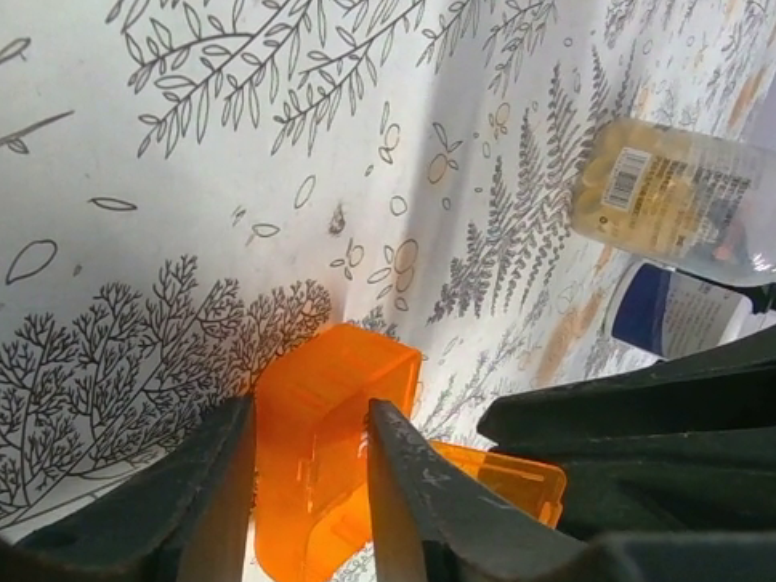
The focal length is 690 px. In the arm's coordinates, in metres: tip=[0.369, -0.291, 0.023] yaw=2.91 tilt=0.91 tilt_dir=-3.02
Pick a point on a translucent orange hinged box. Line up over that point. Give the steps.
Translucent orange hinged box: at (350, 366)
Going straight down, the gripper lands at: (262, 386)
Offset right in the image ≈ 0.006 m
Offset up in the image ≈ 0.012 m
Image right, in the arm's axes = (cos(yaw), sin(yaw)) = (cos(2.91), sin(2.91)) = (-0.973, 0.230)
Image up, in the arm's axes = (-sin(yaw), cos(yaw)) = (-0.230, -0.973)
Move = offset right × image right + offset up × image up = 0.006 × (-0.973, 0.230) + 0.012 × (-0.230, -0.973) = (-0.009, -0.010) m
Target = tip + move = (0.369, -0.291) + (-0.009, -0.010) = (0.360, -0.301) m
Length of the move = √((-0.009)² + (-0.010)²) = 0.013 m
Lined up to begin with (within 0.02 m)? 0.013 < 0.02, so yes
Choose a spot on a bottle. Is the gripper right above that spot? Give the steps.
Bottle: at (707, 204)
Going straight down, the gripper lands at: (262, 386)
Offset right in the image ≈ 0.180 m
Offset up in the image ≈ -0.004 m
Image right, in the arm's axes = (cos(yaw), sin(yaw)) = (cos(2.91), sin(2.91)) = (-0.973, 0.230)
Image up, in the arm's axes = (-sin(yaw), cos(yaw)) = (-0.230, -0.973)
Move = offset right × image right + offset up × image up = 0.180 × (-0.973, 0.230) + (-0.004) × (-0.230, -0.973) = (-0.174, 0.045) m
Target = tip + move = (0.369, -0.291) + (-0.174, 0.045) = (0.195, -0.246) m
Length of the move = √((-0.174)² + 0.045²) = 0.180 m
Lined up (within 0.02 m)? 0.180 ≥ 0.02, so no
